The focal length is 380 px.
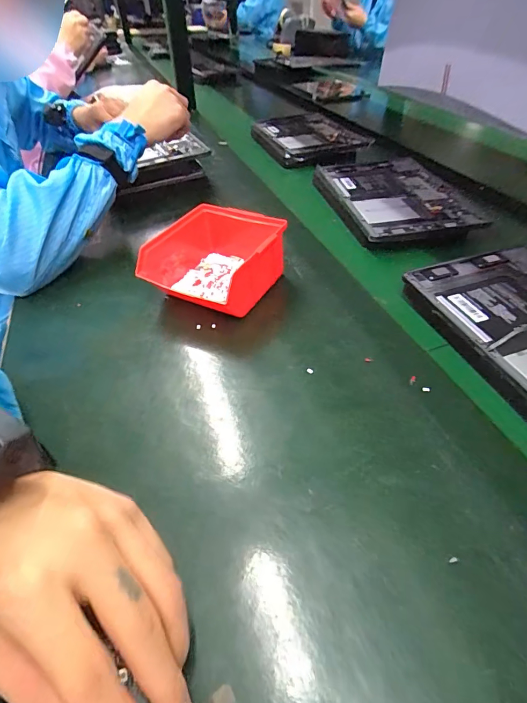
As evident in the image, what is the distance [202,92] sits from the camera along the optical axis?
1.27m

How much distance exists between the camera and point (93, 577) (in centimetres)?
16.3

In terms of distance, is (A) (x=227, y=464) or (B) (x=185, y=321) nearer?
(A) (x=227, y=464)

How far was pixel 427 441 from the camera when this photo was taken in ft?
0.96

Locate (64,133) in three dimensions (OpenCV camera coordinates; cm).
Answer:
(-41.9, -45.9, 80.0)

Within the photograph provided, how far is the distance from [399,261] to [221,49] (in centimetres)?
242.6

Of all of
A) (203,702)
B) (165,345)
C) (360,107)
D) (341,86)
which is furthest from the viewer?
(341,86)

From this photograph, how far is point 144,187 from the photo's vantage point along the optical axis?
632 mm

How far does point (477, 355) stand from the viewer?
0.34 m

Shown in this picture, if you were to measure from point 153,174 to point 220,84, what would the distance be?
1.16m

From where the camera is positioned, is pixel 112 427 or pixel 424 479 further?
pixel 112 427

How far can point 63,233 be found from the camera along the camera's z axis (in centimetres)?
45.4

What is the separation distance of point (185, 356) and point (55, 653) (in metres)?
0.26

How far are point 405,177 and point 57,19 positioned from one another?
2.331 feet

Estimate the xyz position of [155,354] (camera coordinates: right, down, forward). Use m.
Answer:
(-0.109, 0.003, 0.382)

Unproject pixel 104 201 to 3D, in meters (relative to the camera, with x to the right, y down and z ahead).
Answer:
(-0.204, -0.193, 0.488)

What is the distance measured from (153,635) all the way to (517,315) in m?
0.40

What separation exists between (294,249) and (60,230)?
0.28 m

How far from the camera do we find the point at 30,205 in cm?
42.9

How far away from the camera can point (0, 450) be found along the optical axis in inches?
6.93

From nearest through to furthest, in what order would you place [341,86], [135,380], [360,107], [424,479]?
[424,479]
[135,380]
[360,107]
[341,86]

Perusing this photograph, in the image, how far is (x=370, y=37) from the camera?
74.67 inches

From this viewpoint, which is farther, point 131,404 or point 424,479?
point 131,404
